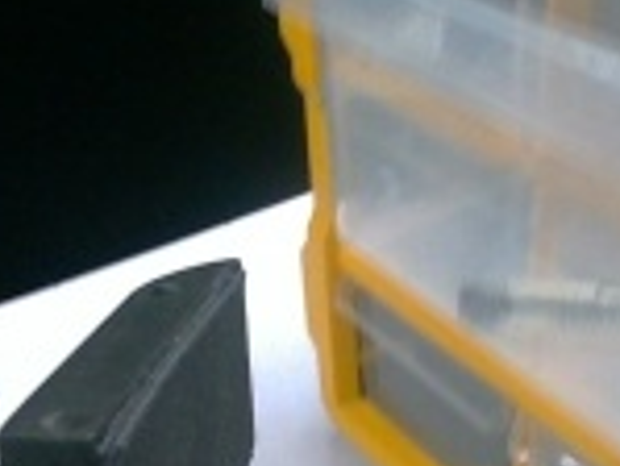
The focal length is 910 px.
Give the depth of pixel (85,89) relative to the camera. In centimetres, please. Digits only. 148.6
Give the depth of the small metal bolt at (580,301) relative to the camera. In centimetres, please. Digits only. 16.9
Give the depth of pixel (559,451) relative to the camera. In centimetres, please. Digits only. 32.0
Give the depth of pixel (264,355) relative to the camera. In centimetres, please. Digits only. 54.1
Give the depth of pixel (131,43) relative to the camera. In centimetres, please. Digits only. 148.9
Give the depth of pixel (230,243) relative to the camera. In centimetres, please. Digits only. 64.3
